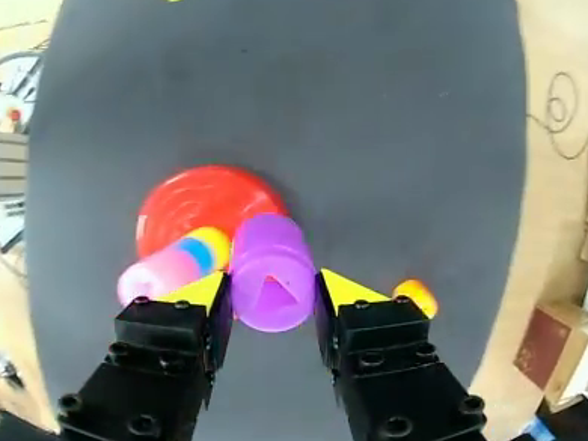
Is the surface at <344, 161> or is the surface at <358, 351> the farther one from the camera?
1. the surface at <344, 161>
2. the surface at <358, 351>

1

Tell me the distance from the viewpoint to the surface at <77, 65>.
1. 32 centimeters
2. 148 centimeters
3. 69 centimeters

1

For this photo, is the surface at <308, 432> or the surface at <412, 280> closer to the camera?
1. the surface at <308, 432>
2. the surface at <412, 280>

2

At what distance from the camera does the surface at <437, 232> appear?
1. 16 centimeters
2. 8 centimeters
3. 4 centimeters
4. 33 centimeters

4

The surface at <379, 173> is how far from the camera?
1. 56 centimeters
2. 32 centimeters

2

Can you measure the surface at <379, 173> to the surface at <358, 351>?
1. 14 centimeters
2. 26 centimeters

2

